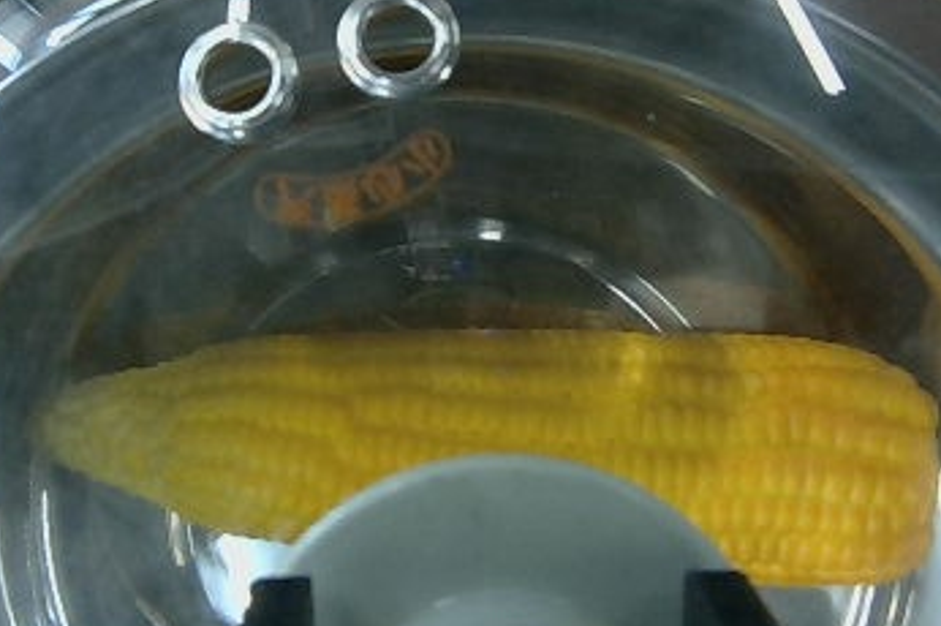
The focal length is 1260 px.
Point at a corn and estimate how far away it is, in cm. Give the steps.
Position in the image: (792, 447)
Edges: (61, 396), (933, 474)
Apparent size = √((933 - 61)² + (474 - 396)²) = 875 px
True size ≈ 16.8 cm
Distance from the camera = focal length · true size / apparent size = 1260 · 16.8 / 875 = 24.2 cm
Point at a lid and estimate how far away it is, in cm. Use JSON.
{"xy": [509, 69], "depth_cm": 23.3}
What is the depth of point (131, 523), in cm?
26.7
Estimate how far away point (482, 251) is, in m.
0.284
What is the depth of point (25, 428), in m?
0.237
